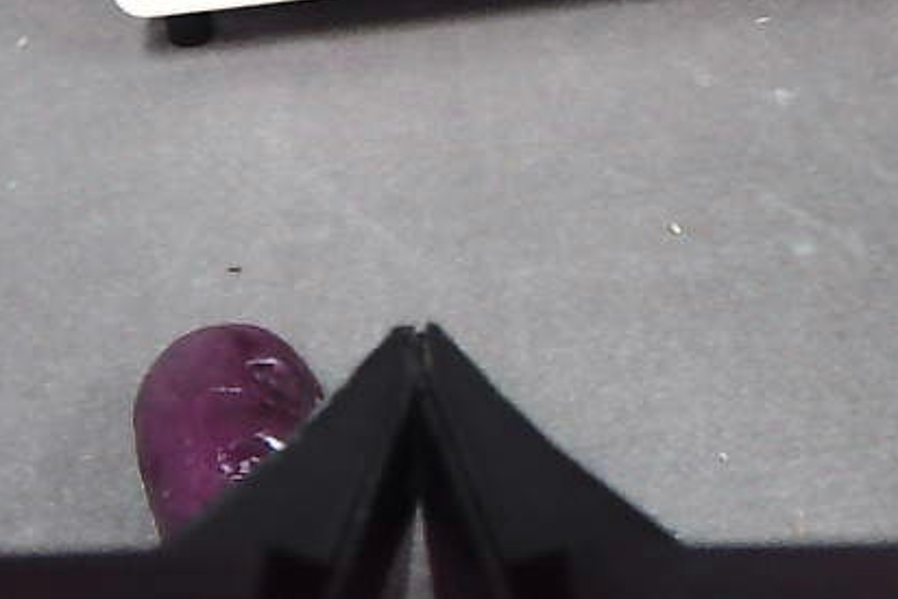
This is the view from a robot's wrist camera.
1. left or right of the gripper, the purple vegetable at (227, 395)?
Relative to the gripper, the purple vegetable at (227, 395) is on the left.
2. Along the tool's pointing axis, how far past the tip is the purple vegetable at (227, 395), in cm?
The purple vegetable at (227, 395) lies ahead of the gripper tips, along the gripper axis, by 7.4 centimetres.
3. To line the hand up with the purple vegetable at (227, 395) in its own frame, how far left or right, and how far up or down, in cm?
To line the gripper up with the purple vegetable at (227, 395) in its own frame, it should move 4.1 centimetres to the left and 5.0 centimetres down.
